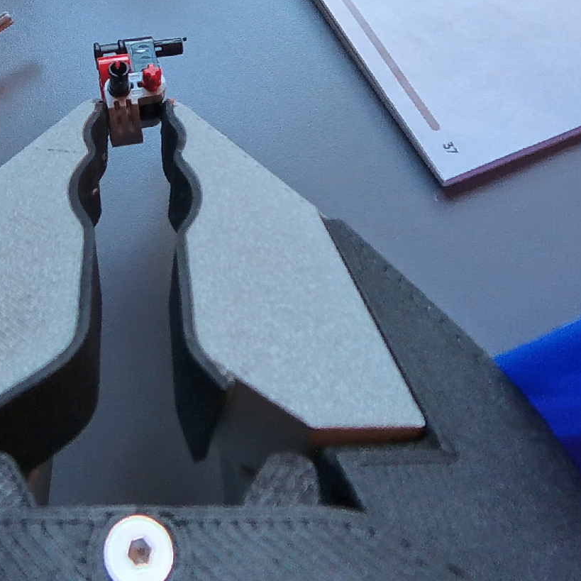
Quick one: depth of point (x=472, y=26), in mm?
Somewhere near 172mm.
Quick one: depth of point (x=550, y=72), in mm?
Somewhere near 168mm.
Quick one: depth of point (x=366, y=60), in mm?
Somewhere near 170mm.
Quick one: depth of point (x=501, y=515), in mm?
Somewhere near 70mm.
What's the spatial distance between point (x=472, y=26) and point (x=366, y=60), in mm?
It comes to 31mm.
